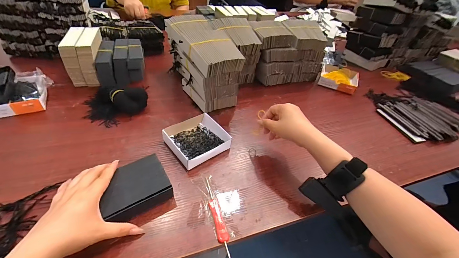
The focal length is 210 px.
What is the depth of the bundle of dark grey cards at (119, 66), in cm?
58.5
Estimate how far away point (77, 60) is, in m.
0.512
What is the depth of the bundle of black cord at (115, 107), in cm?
46.3
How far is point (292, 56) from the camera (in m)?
0.579
